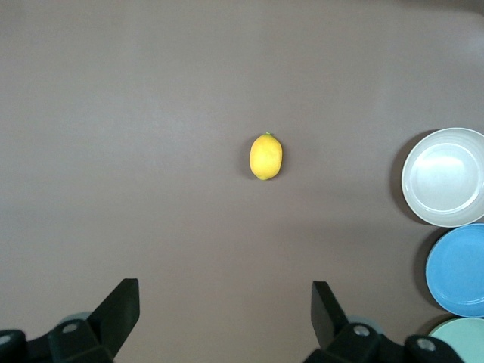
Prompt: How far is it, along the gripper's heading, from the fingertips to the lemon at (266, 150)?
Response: about 39.7 centimetres

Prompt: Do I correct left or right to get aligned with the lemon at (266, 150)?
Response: right

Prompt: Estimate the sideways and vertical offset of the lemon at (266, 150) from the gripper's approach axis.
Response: right: 5.1 centimetres, then up: 9.1 centimetres

